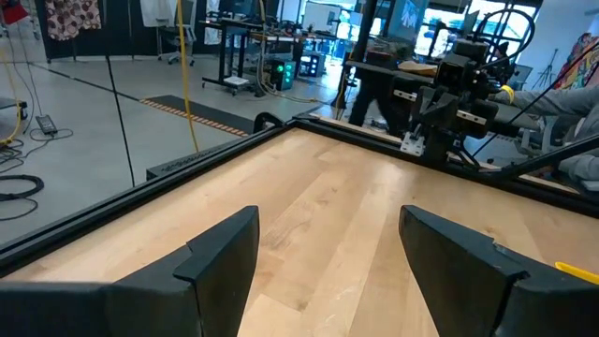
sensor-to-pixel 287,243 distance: 39 cm
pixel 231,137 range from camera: 305 cm
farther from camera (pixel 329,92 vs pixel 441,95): pixel 329,92
